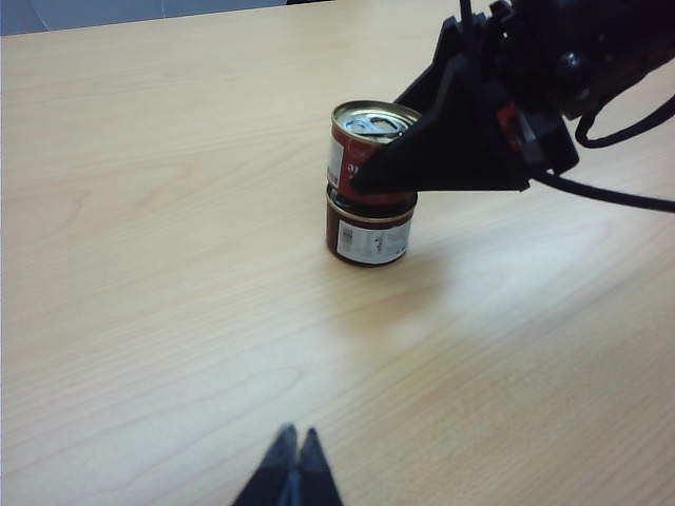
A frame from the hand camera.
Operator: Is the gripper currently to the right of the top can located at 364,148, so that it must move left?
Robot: No
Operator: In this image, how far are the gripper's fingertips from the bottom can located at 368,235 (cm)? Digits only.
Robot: 18.8
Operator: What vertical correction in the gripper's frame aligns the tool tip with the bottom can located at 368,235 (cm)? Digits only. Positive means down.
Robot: 4.5
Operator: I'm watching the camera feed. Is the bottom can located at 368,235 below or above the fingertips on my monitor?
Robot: Above
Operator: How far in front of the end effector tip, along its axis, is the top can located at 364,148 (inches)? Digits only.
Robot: 6.8
